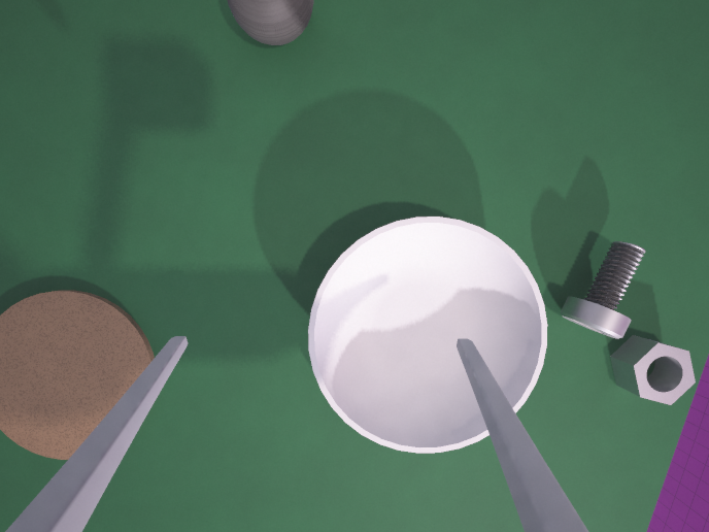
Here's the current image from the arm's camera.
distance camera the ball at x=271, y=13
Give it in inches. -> About 6.3 inches
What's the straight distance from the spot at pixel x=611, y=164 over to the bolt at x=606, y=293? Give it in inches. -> About 3.0 inches
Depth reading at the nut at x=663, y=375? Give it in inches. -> About 8.0 inches
